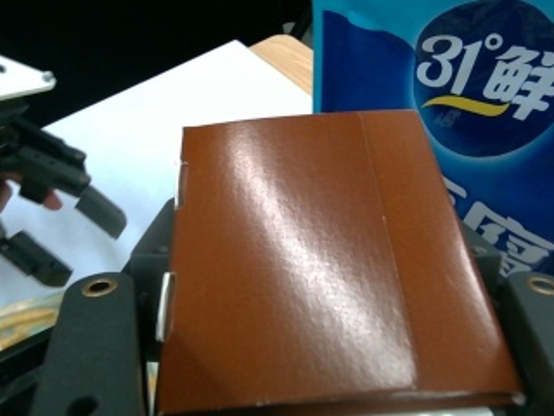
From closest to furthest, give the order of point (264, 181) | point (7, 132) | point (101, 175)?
point (264, 181), point (7, 132), point (101, 175)

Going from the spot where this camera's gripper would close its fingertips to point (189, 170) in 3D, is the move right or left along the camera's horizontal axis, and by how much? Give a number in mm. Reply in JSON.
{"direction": "left", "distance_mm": 29}

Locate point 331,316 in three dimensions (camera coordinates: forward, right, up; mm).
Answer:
(67, 10, -19)

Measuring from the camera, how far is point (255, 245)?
76 mm

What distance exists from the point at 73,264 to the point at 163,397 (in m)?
0.345

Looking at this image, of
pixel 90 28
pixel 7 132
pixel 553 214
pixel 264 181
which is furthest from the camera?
pixel 90 28

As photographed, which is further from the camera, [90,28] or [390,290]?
[90,28]

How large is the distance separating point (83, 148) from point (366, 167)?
448mm

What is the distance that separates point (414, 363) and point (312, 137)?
2.12 inches

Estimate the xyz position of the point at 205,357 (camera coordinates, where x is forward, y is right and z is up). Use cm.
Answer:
(6.3, -1.2, -2.5)

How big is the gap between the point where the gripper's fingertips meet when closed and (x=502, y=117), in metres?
0.100

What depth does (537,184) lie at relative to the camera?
148 mm

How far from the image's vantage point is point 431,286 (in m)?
0.069

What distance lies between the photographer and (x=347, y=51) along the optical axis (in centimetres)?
19.0

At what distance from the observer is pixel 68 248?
368 millimetres

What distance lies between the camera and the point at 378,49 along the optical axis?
0.178 m

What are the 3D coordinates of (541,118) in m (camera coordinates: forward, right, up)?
(0.140, 0.099, 0.033)

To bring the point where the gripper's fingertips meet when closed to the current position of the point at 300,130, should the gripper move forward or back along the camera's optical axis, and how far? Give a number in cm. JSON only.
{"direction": "back", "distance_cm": 1.9}

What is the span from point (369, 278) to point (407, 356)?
15 mm

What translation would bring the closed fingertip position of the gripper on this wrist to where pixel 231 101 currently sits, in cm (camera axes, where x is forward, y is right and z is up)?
(36.4, -6.7, 14.3)

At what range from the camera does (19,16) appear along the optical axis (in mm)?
740

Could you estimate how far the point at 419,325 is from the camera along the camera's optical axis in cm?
6.6

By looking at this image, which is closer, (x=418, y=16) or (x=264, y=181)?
(x=264, y=181)

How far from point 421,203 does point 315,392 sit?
4.4 cm

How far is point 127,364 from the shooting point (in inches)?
2.11

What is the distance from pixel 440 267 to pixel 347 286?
1.9cm
